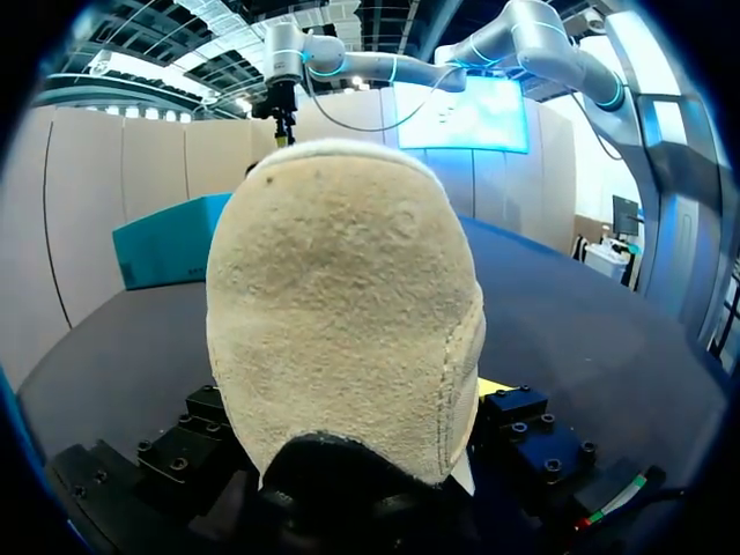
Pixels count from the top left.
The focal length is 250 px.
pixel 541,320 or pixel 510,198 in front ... pixel 541,320
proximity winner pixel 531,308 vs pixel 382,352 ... pixel 382,352
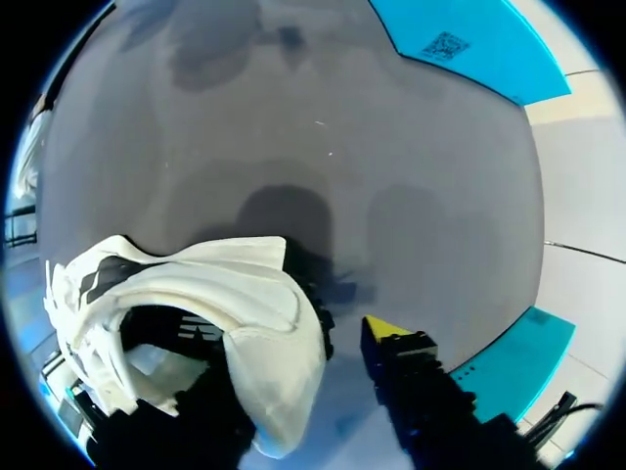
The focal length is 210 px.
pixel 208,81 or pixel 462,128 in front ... pixel 208,81
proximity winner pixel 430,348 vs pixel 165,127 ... pixel 430,348
